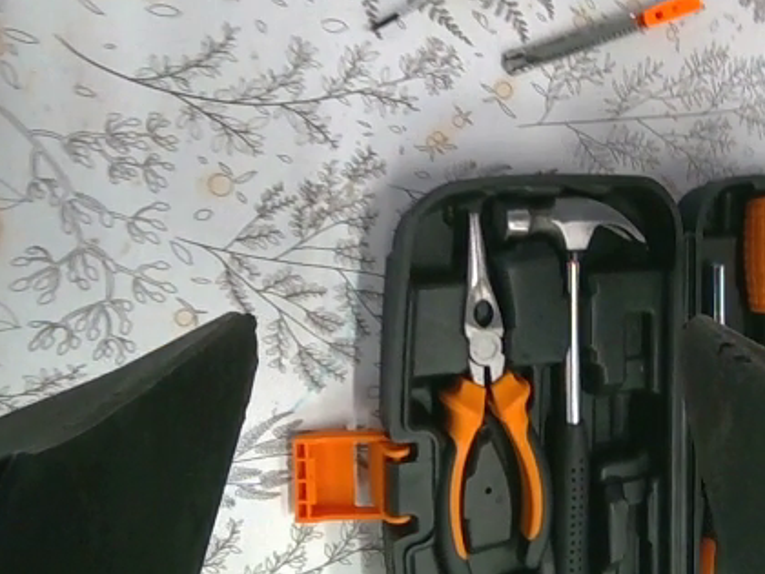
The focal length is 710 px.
1. Should a person facing the camera turn right to look at the black tool case at (642, 290)?
[A] yes [B] no
B
2. Sorting detections by x descending, would the black tool case at (642, 290) come after or before an object sitting exactly at the image centre?
[A] before [B] after
A
3. With image rows numbered from the top starting at zero, is the row number of the hammer at (572, 219) smaller than that of the orange grip handle at (510, 390)?
[A] no [B] yes
B
4. Relative to the hammer at (572, 219), does the gripper go toward or away from it when sliding slightly left in the camera's view?
[A] away from [B] toward
A
5. Which of the image's two halves, right or left, should you print if you want the hammer at (572, 219) out of the print?
[A] right [B] left
B
6. Sweeping your eyes across from the right edge, would the orange grip handle at (510, 390) be seen after or before the midpoint?
[A] after [B] before
B
